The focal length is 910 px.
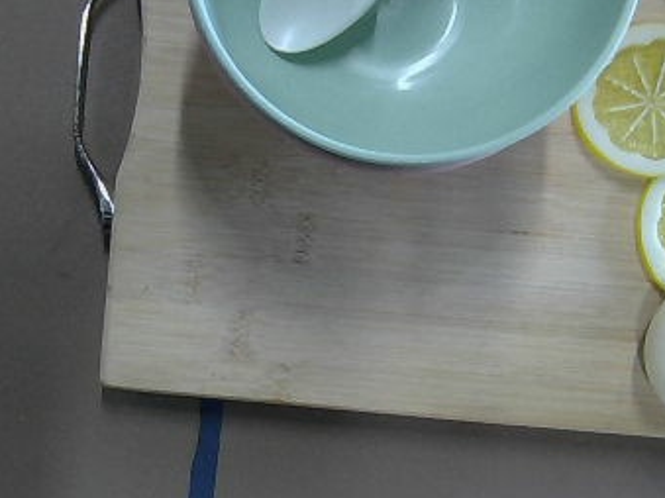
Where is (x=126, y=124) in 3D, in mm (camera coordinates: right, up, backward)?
(-79, 48, -345)

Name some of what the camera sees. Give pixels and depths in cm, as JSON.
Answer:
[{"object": "wooden board", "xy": [393, 302], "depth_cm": 34.7}]

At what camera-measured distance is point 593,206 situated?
1.183 feet

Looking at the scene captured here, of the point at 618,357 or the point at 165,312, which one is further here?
the point at 618,357

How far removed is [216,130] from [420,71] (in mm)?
76

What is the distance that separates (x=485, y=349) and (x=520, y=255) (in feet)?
0.125

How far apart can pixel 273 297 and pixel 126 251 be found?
0.057 metres

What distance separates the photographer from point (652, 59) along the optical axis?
0.366 m

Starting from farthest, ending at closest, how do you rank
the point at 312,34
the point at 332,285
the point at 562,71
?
the point at 332,285, the point at 312,34, the point at 562,71

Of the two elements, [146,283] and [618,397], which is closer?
[146,283]

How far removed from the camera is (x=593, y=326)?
358 millimetres

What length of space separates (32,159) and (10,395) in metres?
0.090

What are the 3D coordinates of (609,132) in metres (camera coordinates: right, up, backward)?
(0.104, 0.043, -0.362)

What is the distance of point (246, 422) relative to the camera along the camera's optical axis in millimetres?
343

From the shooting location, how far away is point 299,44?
1.048 feet

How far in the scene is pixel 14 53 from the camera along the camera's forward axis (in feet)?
1.119

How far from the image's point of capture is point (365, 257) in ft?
1.135

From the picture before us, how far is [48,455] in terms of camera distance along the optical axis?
1.090ft
